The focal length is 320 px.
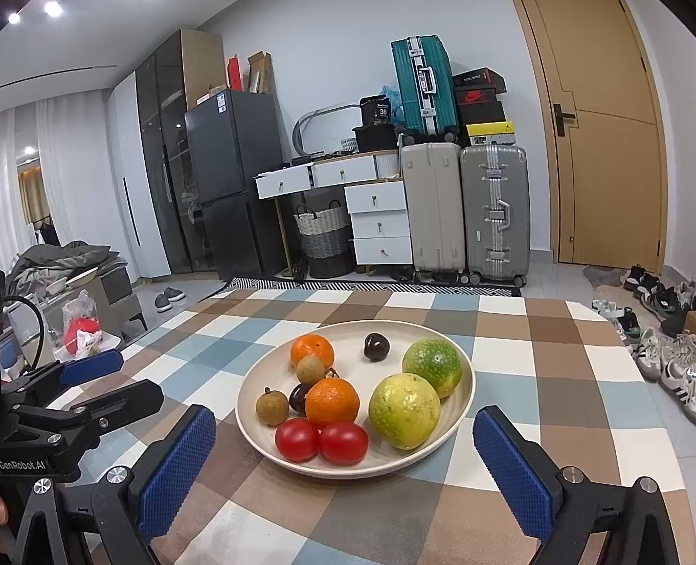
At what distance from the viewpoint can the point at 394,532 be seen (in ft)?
0.47

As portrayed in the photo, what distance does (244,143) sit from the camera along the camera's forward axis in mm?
2134

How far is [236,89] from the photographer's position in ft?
7.21

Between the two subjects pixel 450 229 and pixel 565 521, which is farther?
pixel 450 229

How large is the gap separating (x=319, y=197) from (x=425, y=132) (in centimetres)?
90.6

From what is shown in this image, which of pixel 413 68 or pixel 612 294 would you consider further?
pixel 413 68

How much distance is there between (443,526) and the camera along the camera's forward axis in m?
0.14

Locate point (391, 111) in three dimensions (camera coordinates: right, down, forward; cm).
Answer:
(28.2, -112.2, 181.5)

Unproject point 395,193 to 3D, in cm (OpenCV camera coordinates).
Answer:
(27.6, -52.4, 178.2)

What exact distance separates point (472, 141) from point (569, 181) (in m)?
0.84

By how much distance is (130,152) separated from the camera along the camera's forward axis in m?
2.71

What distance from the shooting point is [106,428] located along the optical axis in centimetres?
11.1

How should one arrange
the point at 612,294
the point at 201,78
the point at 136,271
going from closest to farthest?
1. the point at 612,294
2. the point at 201,78
3. the point at 136,271

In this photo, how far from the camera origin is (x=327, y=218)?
6.918 feet

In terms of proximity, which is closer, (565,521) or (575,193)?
(565,521)

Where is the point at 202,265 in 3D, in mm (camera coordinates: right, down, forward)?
(-1409, -197, 2834)

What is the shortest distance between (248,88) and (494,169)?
83.47 inches

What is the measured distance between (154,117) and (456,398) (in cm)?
351.6

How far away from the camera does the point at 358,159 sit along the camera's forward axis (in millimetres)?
1799

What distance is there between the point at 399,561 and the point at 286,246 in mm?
2325

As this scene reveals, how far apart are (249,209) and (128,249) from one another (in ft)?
7.03

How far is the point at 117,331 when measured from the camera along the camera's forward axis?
1267mm

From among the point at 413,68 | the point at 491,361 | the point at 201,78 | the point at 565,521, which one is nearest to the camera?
the point at 565,521
